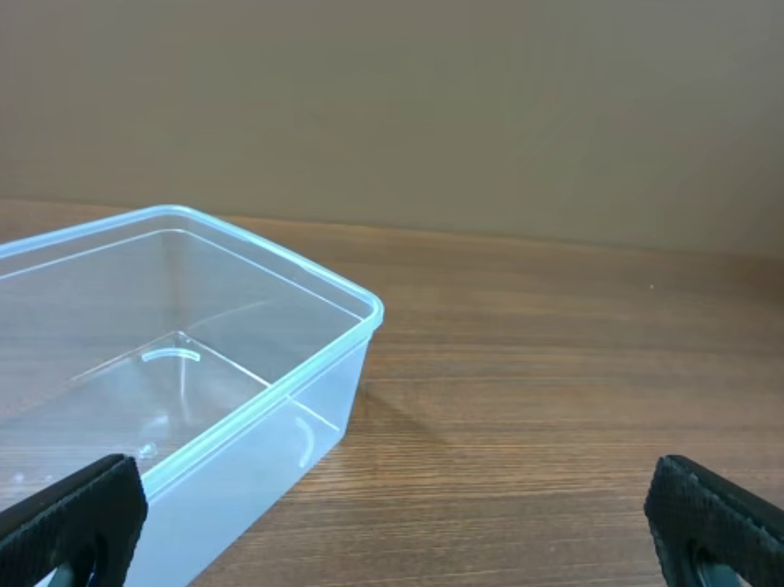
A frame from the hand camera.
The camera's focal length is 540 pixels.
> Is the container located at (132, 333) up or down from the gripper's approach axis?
Down.
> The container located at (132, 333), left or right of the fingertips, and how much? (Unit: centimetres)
18.3cm to the left.
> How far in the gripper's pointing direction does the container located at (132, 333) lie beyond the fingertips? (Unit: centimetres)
24.3cm.
